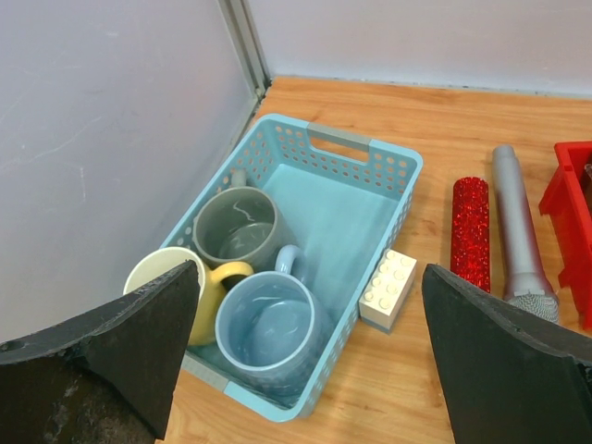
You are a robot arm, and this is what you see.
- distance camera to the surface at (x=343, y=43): 60.1 centimeters
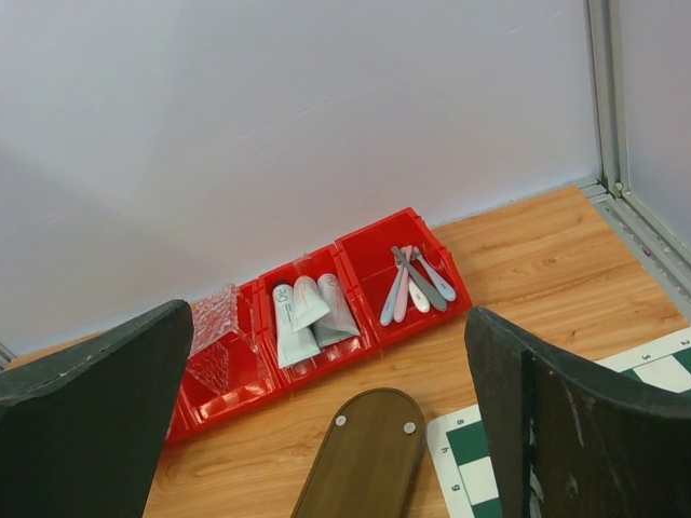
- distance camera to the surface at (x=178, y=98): 65.9 centimeters
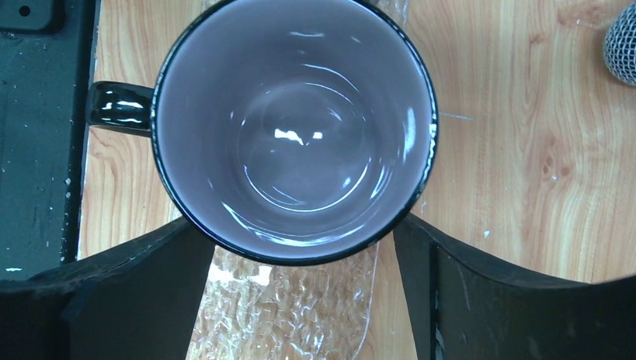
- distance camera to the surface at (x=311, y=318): 19.1 centimeters
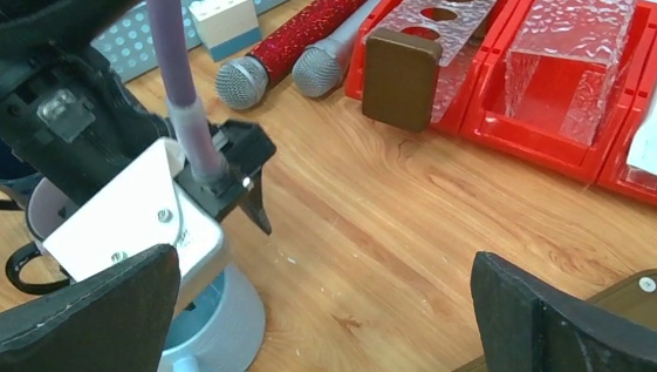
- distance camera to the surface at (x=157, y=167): 18.9 centimeters
